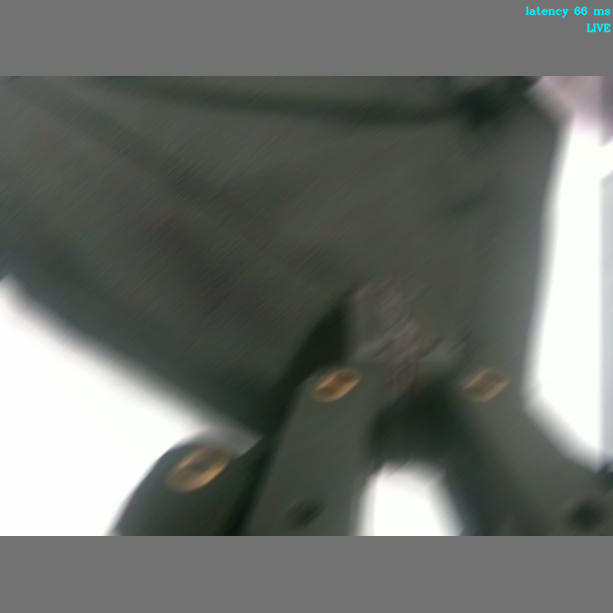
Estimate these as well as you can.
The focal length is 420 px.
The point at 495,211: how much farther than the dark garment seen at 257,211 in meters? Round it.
0.04

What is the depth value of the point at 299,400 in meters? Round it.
0.07

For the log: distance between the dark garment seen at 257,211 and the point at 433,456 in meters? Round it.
0.08

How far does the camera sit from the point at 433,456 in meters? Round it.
0.08

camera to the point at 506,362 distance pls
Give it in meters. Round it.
0.12

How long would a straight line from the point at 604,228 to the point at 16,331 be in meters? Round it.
0.22

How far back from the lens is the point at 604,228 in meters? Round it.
0.18

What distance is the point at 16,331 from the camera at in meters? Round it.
0.11

